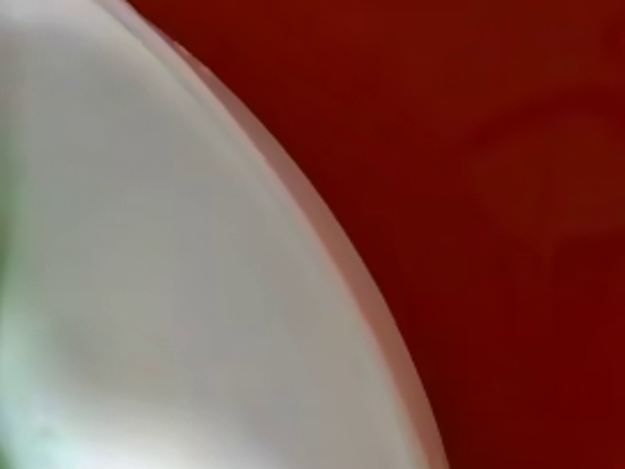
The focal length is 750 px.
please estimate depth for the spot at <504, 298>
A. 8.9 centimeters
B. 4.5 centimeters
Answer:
A.
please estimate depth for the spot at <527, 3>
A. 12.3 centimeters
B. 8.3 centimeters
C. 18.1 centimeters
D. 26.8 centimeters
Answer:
B.
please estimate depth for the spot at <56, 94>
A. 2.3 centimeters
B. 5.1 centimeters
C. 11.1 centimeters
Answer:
C.
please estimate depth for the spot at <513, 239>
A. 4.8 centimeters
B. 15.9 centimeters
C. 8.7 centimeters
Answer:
C.
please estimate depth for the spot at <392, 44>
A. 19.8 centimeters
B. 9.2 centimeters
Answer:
B.
